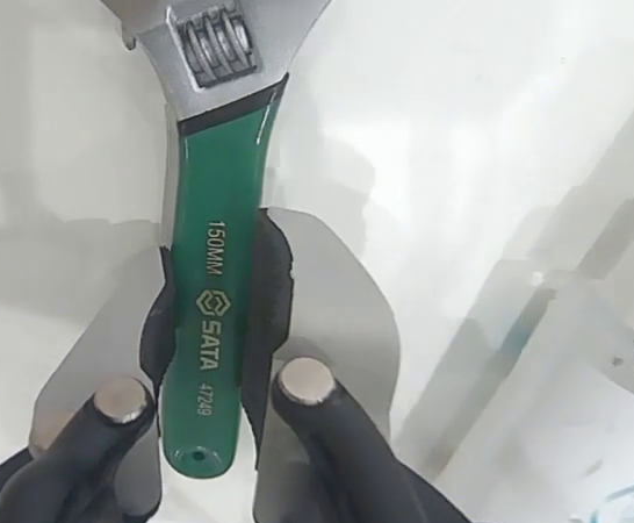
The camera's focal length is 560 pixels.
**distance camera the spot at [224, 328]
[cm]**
12.3 centimetres.

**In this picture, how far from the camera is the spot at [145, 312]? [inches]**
That's 4.0 inches.

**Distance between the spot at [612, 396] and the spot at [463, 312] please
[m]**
It's about 0.039 metres.

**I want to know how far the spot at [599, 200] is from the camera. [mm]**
Somewhere near 127 millimetres.

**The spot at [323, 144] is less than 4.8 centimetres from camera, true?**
no

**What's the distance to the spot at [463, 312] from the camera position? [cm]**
Maybe 14.1 centimetres.

